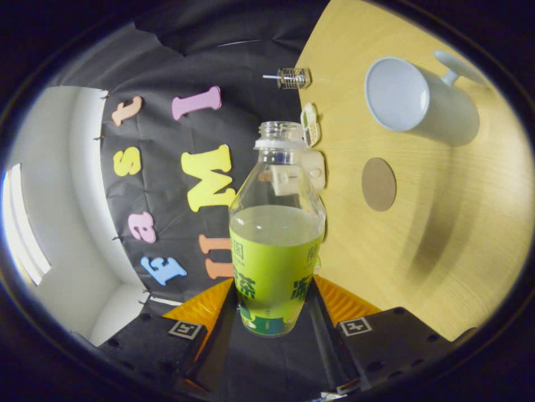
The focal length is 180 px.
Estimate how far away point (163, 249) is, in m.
0.949
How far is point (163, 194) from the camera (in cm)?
85.6
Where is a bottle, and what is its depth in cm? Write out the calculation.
Position in the image: (276, 210)
Edges: (229, 229), (324, 229)
Apparent span = 324 - 229 = 95 px
Real span ≈ 5.2 cm
Depth = focal length · real span / apparent span = 180 · 5.2 / 95 = 9.9 cm
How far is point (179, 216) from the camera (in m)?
0.889
